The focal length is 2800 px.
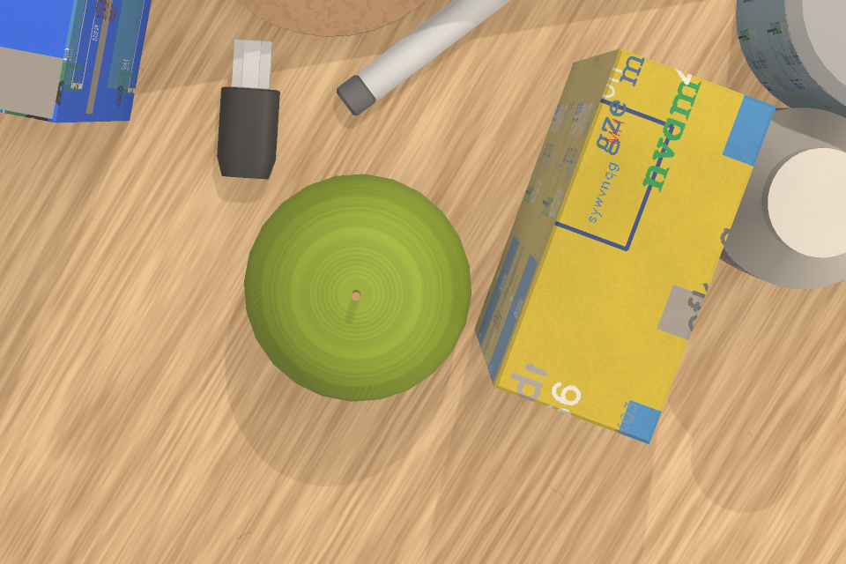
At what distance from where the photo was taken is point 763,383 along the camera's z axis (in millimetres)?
889

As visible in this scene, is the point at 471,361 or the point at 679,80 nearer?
the point at 679,80

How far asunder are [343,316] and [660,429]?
0.12 metres

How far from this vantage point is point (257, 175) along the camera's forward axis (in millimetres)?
871

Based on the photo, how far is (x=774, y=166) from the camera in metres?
0.78

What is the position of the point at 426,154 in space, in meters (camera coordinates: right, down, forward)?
(0.001, -0.040, 0.884)

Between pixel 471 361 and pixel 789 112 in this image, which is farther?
pixel 471 361

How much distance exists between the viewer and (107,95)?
80.4 cm

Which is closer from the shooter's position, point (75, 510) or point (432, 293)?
point (432, 293)

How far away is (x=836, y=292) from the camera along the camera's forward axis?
0.89 meters

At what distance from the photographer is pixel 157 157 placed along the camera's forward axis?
88.3cm

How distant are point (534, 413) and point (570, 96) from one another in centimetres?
11.4

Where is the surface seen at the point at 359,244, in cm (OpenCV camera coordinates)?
(-1.9, -1.1, 82.4)

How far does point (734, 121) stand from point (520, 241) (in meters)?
0.13

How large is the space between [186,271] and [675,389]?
159 mm

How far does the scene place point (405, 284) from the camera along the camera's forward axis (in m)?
0.82

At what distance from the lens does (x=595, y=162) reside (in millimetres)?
693
